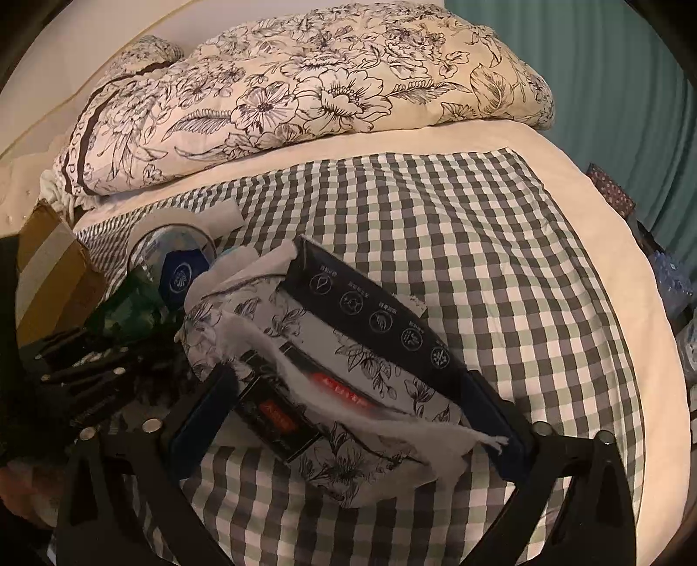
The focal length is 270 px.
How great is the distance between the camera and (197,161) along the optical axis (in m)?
0.35

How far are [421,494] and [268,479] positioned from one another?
80 millimetres

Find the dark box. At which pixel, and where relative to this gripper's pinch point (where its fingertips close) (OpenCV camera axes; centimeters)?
(375, 314), offset (1.0, -2.8, -2.4)

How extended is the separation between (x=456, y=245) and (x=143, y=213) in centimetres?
44.6

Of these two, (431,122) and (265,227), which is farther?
(431,122)

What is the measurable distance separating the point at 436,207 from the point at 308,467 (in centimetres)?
20.2

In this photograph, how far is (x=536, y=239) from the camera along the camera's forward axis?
0.578 feet

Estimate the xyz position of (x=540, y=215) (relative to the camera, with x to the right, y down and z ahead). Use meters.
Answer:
(0.167, -0.067, 0.183)

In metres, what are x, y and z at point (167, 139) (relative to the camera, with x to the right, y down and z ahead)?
(-0.297, -0.251, 0.313)

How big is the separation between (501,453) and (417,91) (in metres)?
0.42

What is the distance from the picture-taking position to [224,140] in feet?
1.07

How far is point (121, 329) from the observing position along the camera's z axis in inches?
5.13

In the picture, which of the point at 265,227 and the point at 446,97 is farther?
the point at 446,97

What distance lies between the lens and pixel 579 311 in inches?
5.13

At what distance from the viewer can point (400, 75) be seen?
0.29 meters

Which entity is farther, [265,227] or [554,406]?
[265,227]

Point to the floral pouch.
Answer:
(331,348)

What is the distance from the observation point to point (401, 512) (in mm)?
97

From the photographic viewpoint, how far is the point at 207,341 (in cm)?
10.8
